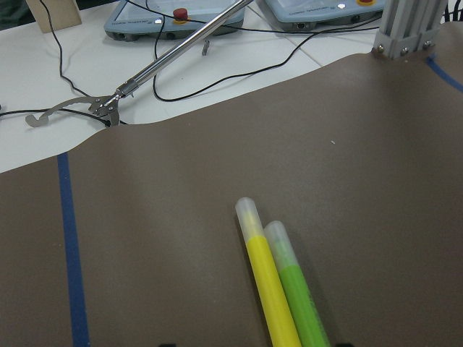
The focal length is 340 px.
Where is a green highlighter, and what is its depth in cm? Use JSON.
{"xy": [312, 335], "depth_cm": 19.7}
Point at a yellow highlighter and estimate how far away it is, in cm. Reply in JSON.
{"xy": [280, 323], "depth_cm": 20.0}
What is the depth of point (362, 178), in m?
0.282
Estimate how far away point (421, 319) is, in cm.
20.5
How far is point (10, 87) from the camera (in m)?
0.636
